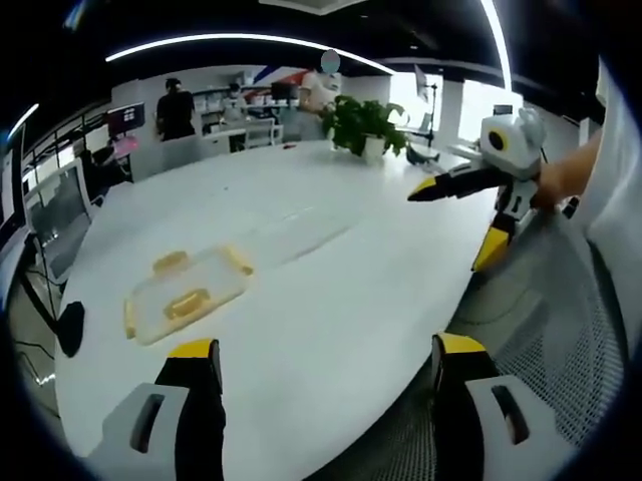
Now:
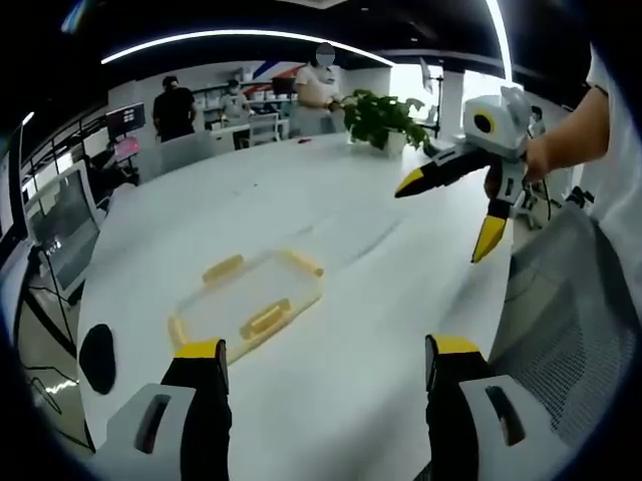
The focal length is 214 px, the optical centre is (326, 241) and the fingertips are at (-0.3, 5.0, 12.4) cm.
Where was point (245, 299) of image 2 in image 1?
[183, 288]
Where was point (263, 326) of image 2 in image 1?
[184, 310]
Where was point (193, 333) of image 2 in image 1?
[139, 313]
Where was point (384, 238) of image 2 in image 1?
[328, 241]
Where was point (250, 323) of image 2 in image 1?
[171, 305]
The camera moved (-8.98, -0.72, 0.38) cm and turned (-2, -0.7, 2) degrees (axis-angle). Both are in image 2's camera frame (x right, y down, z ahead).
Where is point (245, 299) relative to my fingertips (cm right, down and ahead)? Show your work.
In image 1: (183, 288)
Lens distortion: too large to triangulate
Depth ~ 23.9 cm
Right of the camera ~ -9.9 cm
Down from the camera ~ 7.0 cm
Offset = (right, down, depth) - fingertips = (-9.9, 7.0, 23.9) - (-0.3, 5.0, 12.4) = (-9.6, 2.0, 11.5) cm
Is that point where the fingertips would close? no
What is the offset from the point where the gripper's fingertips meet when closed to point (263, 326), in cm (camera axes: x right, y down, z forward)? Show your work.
In image 1: (184, 310)
Lens distortion: too large to triangulate
Depth ~ 18.6 cm
Right of the camera ~ -6.0 cm
Down from the camera ~ 8.1 cm
Offset = (right, down, depth) - fingertips = (-6.0, 8.1, 18.6) - (-0.3, 5.0, 12.4) = (-5.7, 3.1, 6.2) cm
Is that point where the fingertips would close? no
